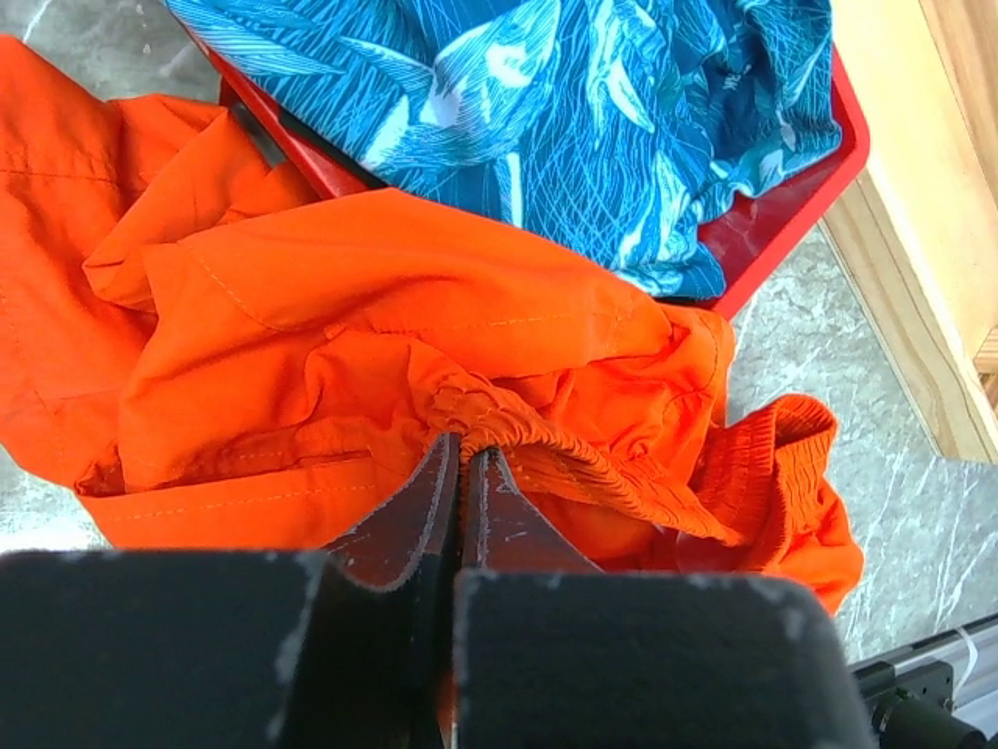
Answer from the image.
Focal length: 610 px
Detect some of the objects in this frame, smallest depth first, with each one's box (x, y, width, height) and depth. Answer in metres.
1. blue patterned cloth: [164, 0, 677, 298], 0.222 m
2. red plastic tray: [203, 47, 667, 273], 0.349 m
3. light wooden board: [825, 0, 173, 462], 0.519 m
4. light wooden board: [975, 328, 23, 46], 0.568 m

